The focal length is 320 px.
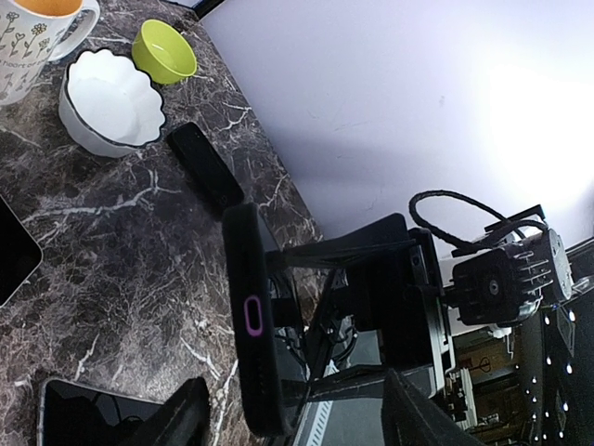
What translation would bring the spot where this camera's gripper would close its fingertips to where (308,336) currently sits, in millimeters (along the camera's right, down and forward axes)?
(31, 142, 439)

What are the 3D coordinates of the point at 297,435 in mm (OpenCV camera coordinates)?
(12, 307, 394)

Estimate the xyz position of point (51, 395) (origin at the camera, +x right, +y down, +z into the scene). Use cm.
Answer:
(-17.5, 12.6, 16.5)

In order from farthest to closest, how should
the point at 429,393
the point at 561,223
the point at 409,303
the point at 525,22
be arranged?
the point at 561,223 → the point at 525,22 → the point at 409,303 → the point at 429,393

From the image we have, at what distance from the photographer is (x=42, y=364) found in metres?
0.179

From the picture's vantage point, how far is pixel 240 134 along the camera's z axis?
23.59 inches

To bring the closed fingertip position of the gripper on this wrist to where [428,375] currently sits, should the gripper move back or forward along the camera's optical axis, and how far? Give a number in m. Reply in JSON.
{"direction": "forward", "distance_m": 0.071}

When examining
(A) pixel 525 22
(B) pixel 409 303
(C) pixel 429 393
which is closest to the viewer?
(C) pixel 429 393

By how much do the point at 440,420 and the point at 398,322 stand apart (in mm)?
142

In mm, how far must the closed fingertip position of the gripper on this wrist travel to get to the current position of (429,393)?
116

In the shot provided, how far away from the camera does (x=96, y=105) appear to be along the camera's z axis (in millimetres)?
305

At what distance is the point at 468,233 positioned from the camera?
2.320 feet

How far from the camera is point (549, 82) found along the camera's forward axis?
518 mm

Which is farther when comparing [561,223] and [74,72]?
[561,223]

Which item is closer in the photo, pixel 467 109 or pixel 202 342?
pixel 202 342

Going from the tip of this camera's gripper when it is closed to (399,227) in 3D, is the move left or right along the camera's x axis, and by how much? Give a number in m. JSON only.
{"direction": "right", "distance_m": 0.065}

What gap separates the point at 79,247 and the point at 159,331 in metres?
0.115

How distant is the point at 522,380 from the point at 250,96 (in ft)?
22.562

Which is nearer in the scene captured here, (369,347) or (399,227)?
(399,227)

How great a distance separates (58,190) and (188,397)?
0.269 meters

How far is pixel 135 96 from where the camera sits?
34.7 cm

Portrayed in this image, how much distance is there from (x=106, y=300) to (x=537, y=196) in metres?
0.886

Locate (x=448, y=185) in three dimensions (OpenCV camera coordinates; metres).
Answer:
(0.382, -0.092, 0.696)

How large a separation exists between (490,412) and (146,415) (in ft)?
20.785

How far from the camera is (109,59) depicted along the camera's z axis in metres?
0.302

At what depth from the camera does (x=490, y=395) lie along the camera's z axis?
15.854 ft

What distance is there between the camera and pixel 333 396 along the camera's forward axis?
151 millimetres
